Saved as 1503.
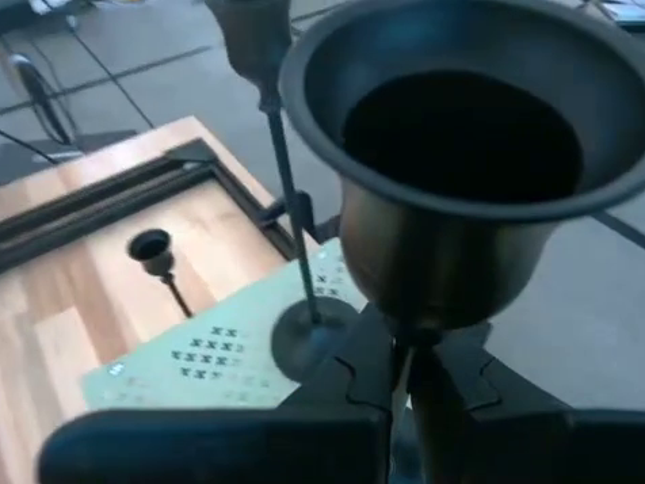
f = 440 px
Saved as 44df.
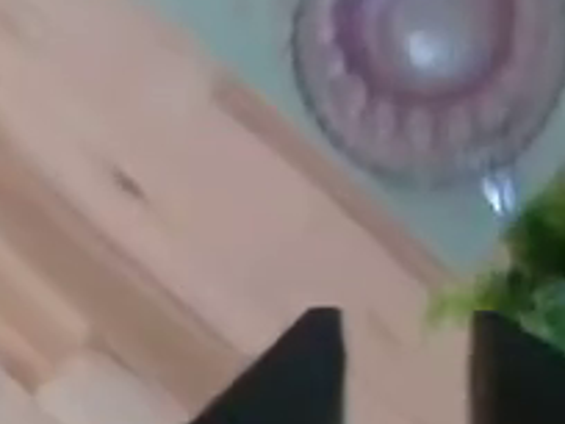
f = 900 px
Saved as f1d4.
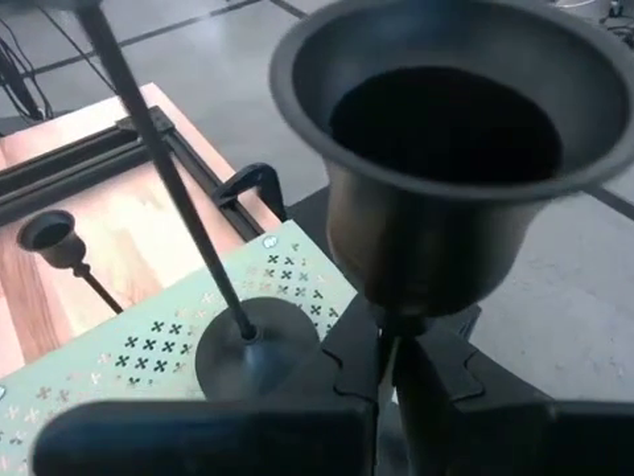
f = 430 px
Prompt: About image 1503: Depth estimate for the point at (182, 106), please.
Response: 88.8 inches

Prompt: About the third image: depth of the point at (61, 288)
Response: 17.3 inches

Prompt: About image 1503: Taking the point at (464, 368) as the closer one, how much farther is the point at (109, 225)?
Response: 21.0 inches

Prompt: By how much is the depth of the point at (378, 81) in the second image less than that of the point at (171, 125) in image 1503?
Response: 20.1 inches

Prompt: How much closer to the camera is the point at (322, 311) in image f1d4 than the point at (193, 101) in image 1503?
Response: 80.7 inches

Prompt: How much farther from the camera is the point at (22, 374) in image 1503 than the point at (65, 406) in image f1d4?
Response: 9.6 inches

